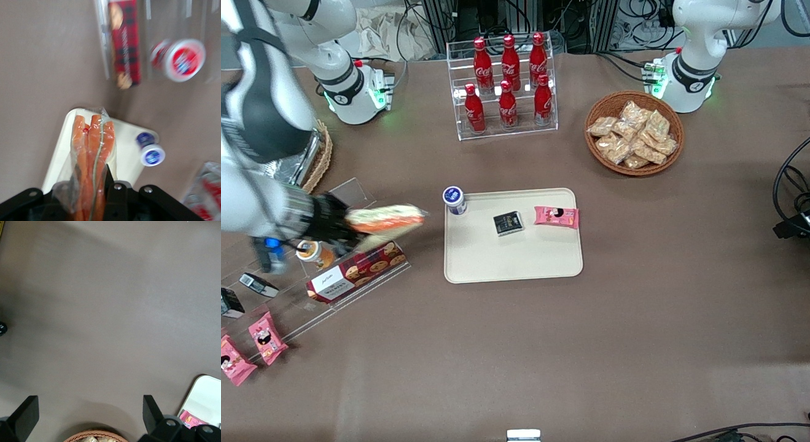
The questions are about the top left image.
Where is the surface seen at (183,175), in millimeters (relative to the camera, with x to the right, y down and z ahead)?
(238, 212, 583)

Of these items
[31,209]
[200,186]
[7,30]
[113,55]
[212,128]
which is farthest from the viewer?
[200,186]

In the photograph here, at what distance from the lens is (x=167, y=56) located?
26.1 cm

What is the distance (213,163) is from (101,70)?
46.7 centimetres

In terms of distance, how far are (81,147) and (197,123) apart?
44.8 cm

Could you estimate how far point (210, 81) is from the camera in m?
0.461

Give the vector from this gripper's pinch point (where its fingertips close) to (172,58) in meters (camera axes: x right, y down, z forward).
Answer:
(0.103, -0.129, 0.103)

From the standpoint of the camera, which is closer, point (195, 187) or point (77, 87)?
point (77, 87)

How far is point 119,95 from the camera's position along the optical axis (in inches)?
17.83

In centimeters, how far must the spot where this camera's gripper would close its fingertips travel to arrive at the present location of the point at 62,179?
43.0

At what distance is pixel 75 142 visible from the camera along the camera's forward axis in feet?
0.527

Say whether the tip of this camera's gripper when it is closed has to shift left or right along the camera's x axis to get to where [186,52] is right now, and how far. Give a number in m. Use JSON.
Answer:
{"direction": "right", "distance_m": 0.123}

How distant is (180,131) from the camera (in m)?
0.514

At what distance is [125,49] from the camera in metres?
0.303

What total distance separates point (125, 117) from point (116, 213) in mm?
404

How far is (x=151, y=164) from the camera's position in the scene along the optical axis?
1.475 ft

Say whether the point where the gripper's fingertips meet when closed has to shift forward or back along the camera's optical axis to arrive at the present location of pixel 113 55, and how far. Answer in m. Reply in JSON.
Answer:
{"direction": "forward", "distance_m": 0.160}

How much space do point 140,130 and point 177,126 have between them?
10.8cm

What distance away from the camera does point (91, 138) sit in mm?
162

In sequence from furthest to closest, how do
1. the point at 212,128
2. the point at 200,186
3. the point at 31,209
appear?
the point at 200,186
the point at 212,128
the point at 31,209

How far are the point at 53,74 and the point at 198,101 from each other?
1.252ft

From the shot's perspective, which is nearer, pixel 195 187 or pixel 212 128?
pixel 212 128

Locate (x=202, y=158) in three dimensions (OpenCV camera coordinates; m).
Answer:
(0.288, 0.151, 0.562)

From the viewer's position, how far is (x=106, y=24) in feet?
1.247

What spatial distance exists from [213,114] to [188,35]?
9.21 inches

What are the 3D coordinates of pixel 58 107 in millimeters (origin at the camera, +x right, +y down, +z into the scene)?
(-134, -9, 449)

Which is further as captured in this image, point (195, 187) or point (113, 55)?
point (195, 187)
